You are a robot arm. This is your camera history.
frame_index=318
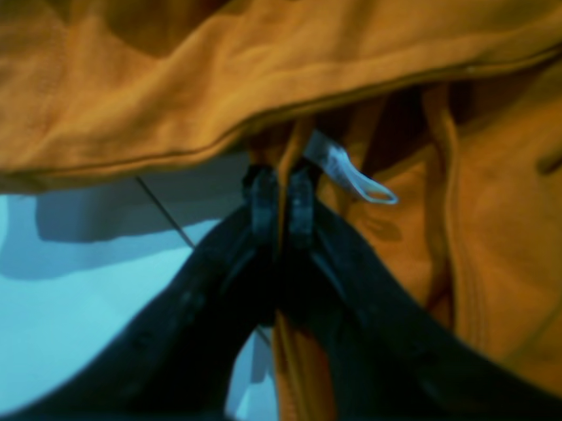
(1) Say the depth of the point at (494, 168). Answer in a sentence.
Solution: Its depth is about 12.1 centimetres.
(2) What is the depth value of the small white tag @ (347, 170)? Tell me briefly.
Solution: Estimated at 11.7 centimetres.
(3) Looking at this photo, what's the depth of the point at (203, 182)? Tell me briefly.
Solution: 13.2 centimetres or so.
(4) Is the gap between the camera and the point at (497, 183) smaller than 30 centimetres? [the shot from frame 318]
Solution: yep
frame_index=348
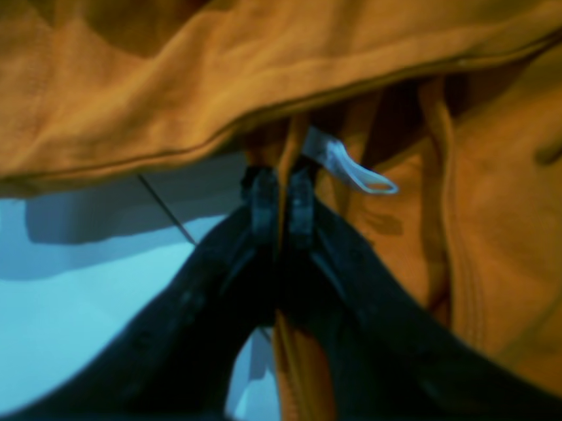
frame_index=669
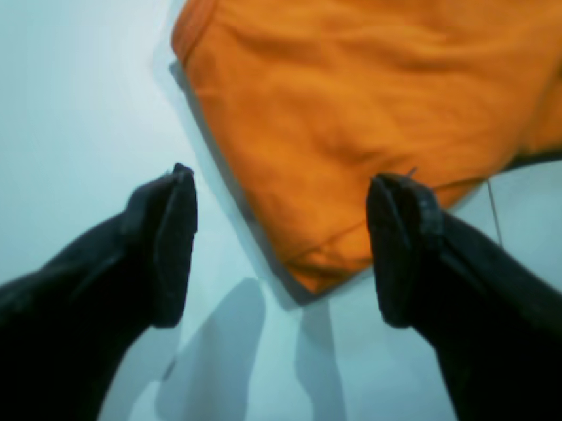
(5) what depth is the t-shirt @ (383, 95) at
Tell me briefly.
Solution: Depth: 18.4 centimetres.
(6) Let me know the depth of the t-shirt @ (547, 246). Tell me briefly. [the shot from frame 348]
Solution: 11.4 centimetres or so.
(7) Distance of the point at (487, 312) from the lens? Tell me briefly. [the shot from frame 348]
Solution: Estimated at 10.8 centimetres.
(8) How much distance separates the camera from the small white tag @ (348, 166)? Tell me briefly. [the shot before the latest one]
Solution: Somewhere near 11.6 centimetres.
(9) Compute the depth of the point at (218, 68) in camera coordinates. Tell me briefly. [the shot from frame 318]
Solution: Depth: 11.5 centimetres.
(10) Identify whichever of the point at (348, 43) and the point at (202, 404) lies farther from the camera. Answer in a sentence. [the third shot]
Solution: The more distant is the point at (348, 43).
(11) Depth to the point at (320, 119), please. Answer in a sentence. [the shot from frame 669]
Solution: The point at (320, 119) sits about 17.0 centimetres away.
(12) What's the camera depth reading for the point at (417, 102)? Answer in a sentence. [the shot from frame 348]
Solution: I'd say 12.8 centimetres.
